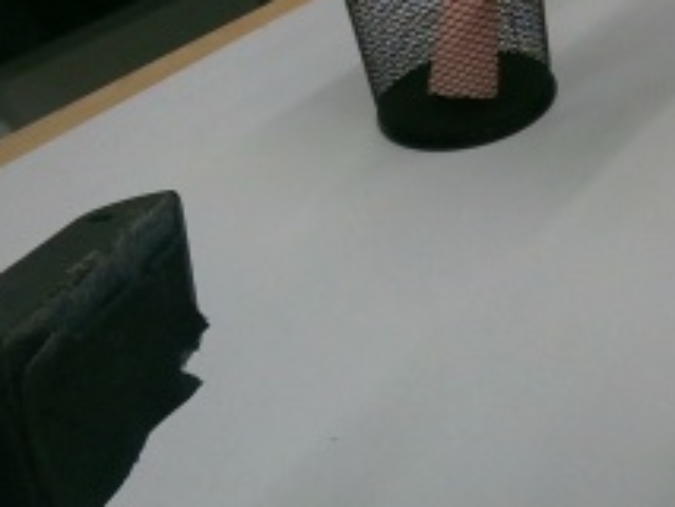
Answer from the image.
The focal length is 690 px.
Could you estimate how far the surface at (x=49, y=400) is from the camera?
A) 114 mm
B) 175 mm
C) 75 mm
C) 75 mm
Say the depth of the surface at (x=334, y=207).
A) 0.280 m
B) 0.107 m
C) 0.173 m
A) 0.280 m
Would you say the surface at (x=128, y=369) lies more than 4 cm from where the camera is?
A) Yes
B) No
A) Yes
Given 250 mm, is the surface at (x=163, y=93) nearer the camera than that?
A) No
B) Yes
A) No
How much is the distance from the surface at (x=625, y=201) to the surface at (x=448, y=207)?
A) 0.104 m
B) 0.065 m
B) 0.065 m
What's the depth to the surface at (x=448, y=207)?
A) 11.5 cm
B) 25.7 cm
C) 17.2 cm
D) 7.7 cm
B) 25.7 cm
